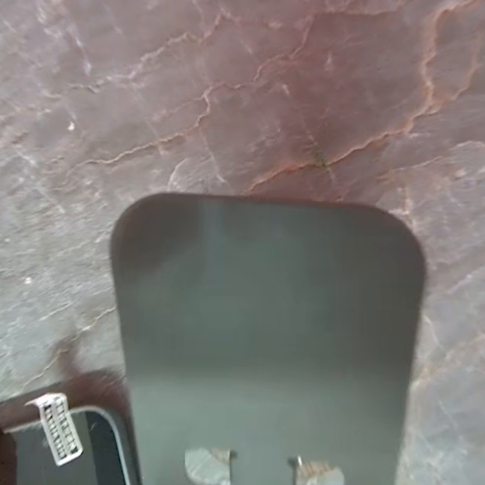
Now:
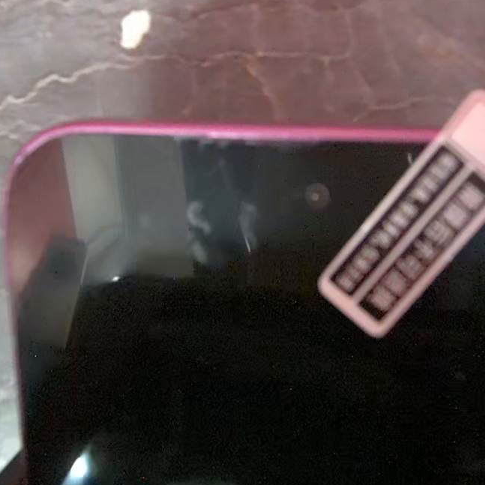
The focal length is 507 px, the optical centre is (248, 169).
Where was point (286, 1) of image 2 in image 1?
out of view
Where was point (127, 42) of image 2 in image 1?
out of view
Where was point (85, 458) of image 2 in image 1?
out of view
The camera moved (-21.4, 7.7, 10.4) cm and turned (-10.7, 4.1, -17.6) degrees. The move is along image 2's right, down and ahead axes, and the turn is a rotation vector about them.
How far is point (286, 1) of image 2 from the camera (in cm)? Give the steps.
Same point in image 1: out of view, so can't triangulate
Depth by eye ≈ 9.8 cm
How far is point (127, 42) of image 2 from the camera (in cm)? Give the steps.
Same point in image 1: out of view, so can't triangulate
Depth by eye ≈ 9.8 cm
